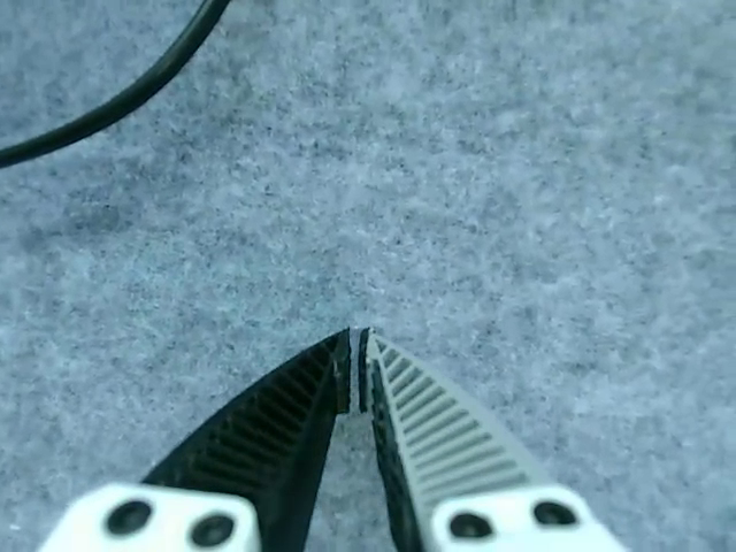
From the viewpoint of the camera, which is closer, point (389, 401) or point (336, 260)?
point (389, 401)

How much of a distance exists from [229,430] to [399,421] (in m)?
0.032

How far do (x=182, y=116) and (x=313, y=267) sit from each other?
0.058m

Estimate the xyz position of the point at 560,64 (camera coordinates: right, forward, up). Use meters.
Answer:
(0.053, 0.147, 0.061)

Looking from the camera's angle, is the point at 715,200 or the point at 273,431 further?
the point at 715,200

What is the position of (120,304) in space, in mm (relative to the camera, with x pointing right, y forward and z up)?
(-76, 158, -7)

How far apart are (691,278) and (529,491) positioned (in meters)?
0.103

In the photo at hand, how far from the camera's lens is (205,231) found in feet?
0.509

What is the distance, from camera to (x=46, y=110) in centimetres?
15.1

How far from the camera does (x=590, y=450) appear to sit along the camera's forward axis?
0.156 meters

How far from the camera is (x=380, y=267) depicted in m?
0.155

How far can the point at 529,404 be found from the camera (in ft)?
0.512

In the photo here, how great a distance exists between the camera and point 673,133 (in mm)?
146

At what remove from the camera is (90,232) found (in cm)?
15.6

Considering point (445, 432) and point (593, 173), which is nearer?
point (445, 432)

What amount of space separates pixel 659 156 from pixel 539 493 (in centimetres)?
11.1

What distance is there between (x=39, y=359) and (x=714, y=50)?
21.5 centimetres

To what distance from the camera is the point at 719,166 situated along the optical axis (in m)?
0.145

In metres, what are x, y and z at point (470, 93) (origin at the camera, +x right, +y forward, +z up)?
(0.029, 0.150, 0.053)

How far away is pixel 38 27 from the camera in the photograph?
14.9cm

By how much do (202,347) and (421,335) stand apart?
6.6 centimetres
